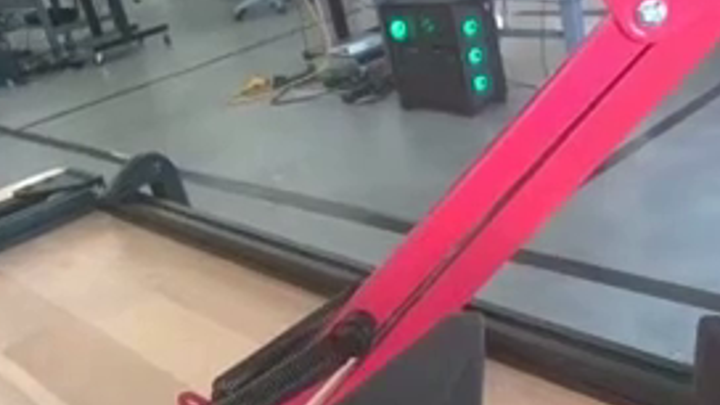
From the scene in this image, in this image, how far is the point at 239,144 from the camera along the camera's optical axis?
399.3 centimetres

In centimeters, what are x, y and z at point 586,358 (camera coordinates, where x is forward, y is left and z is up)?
(40.4, -11.0, -7.6)

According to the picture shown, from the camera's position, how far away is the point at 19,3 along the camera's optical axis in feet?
17.261

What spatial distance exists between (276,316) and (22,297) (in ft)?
0.838

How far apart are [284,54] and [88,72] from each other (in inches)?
55.44

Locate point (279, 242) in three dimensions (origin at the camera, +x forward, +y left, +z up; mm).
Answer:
(657, 56, -30)

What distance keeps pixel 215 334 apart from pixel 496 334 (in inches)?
8.01

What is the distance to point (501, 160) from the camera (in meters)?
0.213

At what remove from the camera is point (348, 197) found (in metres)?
3.092

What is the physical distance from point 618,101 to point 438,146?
10.482 ft

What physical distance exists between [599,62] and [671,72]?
17 millimetres

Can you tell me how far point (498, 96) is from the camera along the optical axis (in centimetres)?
361.8

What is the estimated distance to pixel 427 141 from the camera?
11.388 ft

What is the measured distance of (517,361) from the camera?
1.441ft

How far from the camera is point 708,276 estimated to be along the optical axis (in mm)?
2201

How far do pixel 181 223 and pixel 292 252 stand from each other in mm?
163

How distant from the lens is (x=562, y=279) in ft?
7.863

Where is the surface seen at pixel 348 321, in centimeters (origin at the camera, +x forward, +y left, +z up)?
(25.0, 0.2, -3.4)
